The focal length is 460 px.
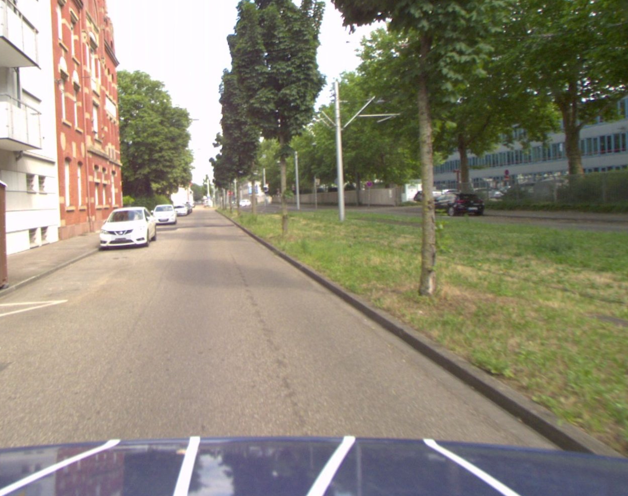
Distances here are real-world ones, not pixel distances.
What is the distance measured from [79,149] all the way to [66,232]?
5.09m

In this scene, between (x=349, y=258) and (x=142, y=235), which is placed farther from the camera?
(x=142, y=235)

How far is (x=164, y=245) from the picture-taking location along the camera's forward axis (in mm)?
17305

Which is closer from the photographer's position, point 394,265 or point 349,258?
point 394,265

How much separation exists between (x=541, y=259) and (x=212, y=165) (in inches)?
1527

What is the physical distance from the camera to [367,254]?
1243 cm

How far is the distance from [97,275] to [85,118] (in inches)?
627

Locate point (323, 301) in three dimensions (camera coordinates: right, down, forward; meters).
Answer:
(0.05, 0.85, 7.84)

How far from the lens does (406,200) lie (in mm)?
51582

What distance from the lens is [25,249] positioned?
14.1 metres

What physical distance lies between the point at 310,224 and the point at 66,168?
12.8 meters

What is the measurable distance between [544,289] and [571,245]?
20.2ft

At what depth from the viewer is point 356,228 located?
2136 centimetres

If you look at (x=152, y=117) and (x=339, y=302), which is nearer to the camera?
(x=339, y=302)

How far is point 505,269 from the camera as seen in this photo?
10261 millimetres

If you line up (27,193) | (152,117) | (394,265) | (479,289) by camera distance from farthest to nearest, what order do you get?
(152,117), (27,193), (394,265), (479,289)

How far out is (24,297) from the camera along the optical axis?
26.4 feet

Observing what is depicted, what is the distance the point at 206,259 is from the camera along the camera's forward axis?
42.4ft

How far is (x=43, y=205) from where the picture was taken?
52.3 feet

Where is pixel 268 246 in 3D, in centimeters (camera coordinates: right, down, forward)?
(-162, -3, 1523)

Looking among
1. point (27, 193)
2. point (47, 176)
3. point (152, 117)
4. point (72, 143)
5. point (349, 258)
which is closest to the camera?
point (349, 258)

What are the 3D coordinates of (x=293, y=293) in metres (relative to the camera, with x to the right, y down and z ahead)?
(-0.46, 0.80, 8.35)

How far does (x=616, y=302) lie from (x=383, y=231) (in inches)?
459
